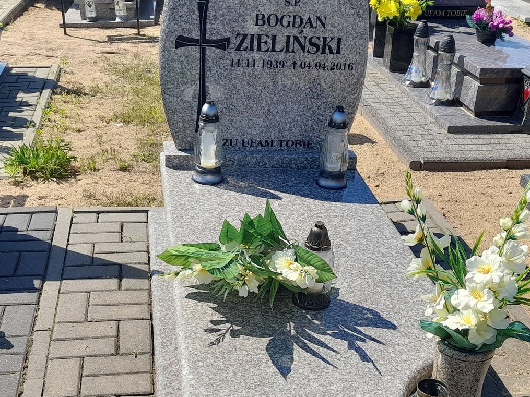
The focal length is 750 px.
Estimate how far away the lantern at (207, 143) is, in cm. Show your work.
Edges: (208, 101), (207, 185)
Actual size: about 32.2 cm
Apparent size = sqrt((208 - 207)^2 + (185 - 101)^2) = 84 px
Distance = focal length * actual size / apparent size = 750 * 32.2 / 84 = 287.5 cm
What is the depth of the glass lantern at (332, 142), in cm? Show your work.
Edges: (337, 105), (331, 189)
Actual size: about 32.7 cm
Apparent size = sqrt((337 - 331)^2 + (189 - 105)^2) = 84 px
Distance = focal length * actual size / apparent size = 750 * 32.7 / 84 = 292.0 cm
